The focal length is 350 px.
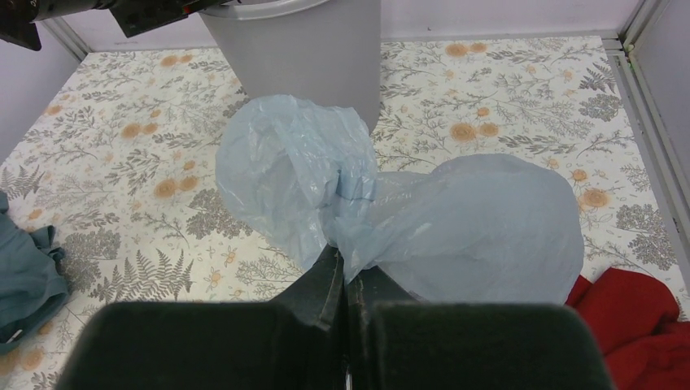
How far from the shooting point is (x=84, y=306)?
1.613ft

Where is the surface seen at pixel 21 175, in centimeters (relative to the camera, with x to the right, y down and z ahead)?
(-60.6, -4.3, 64.5)

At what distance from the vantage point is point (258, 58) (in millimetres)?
391

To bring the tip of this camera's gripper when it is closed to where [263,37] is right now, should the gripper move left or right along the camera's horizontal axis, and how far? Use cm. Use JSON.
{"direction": "left", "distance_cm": 8.7}

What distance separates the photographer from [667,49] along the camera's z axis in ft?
1.808

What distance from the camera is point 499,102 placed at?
57.8 centimetres

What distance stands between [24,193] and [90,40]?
418mm

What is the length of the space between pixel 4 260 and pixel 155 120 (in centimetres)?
32.0

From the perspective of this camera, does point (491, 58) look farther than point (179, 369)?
Yes

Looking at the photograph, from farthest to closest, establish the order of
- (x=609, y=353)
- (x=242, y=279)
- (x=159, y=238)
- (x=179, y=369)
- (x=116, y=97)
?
(x=116, y=97), (x=159, y=238), (x=242, y=279), (x=609, y=353), (x=179, y=369)

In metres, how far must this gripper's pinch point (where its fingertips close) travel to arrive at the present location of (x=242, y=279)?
0.372

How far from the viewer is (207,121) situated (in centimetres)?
65.1

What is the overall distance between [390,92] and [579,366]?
63.1 centimetres

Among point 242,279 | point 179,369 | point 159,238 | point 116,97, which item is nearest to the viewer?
point 179,369

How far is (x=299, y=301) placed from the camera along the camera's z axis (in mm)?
78

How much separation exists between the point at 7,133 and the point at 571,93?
3.509ft

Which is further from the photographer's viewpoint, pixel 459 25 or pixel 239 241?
pixel 459 25

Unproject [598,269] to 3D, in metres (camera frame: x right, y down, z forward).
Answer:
(0.304, 0.085, 0.423)

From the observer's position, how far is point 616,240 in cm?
43.7

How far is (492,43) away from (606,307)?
1.633ft

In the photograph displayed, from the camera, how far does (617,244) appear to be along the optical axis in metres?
0.434

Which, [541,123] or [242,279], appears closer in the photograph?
[242,279]

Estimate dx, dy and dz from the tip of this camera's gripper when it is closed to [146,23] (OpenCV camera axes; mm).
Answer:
(-180, -175, 161)

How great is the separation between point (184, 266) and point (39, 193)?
348 millimetres

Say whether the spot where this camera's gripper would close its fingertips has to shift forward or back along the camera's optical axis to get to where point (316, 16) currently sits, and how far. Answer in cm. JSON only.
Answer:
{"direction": "forward", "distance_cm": 19.6}

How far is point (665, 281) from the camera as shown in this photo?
40.5 centimetres

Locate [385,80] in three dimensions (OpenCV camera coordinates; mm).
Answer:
(67, -216, 641)
